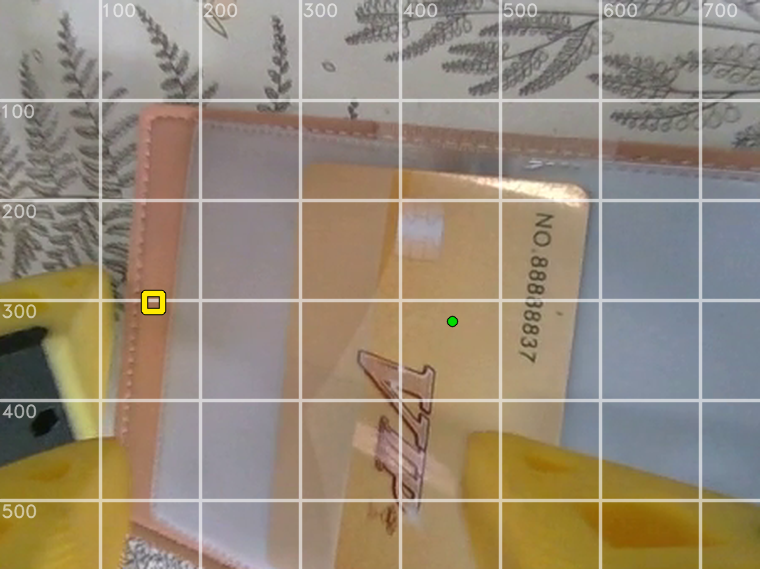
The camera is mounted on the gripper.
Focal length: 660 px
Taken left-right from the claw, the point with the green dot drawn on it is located 1 in to the right.
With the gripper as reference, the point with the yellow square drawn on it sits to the left.
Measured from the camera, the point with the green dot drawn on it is 5 in away.
